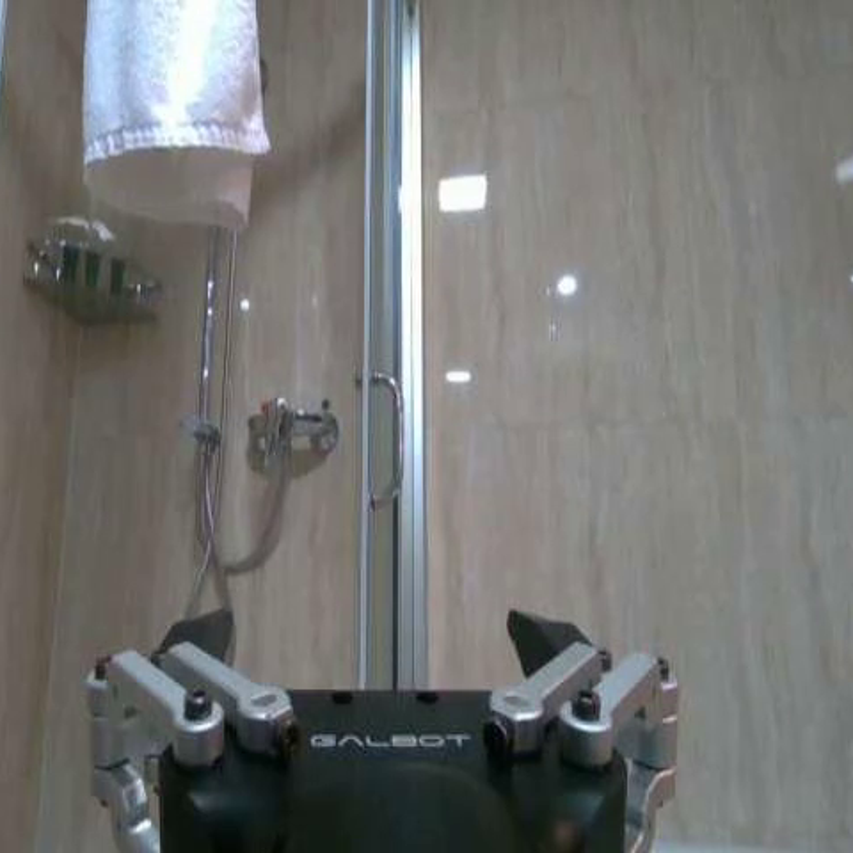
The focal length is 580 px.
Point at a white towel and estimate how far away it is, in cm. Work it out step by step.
Location: (176, 134)
Edge pixels: (84, 114), (262, 114)
Span in the image = 262 - 84 = 178 px
Physical span ≈ 16.2 cm
Distance from the camera = focal length · physical span / span in the image = 580 · 16.2 / 178 = 52.8 cm
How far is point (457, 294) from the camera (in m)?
1.296
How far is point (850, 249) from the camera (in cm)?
114.5
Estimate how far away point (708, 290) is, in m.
1.188
